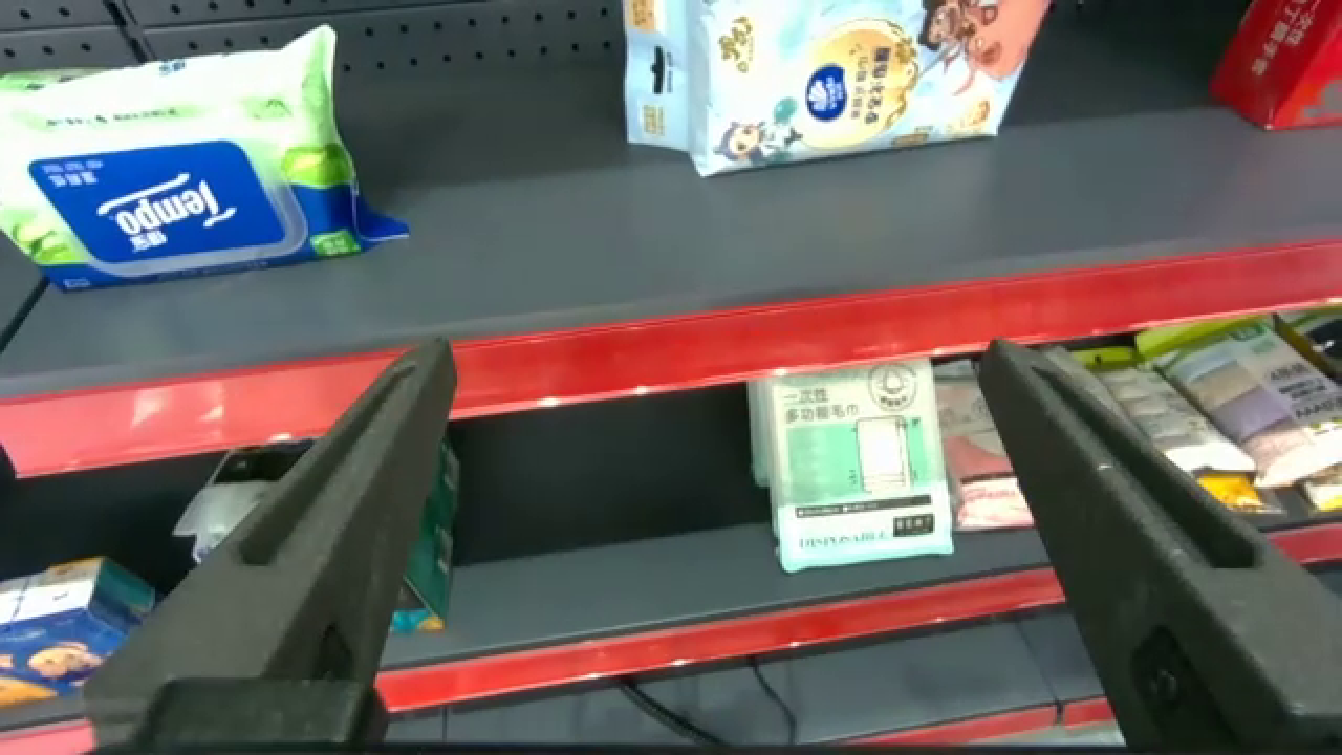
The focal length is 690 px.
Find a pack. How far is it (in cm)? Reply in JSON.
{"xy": [179, 166], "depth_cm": 33.0}
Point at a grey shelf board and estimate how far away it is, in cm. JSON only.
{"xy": [575, 231], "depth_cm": 38.7}
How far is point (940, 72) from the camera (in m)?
0.392
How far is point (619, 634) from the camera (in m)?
0.676
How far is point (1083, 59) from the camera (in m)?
0.516
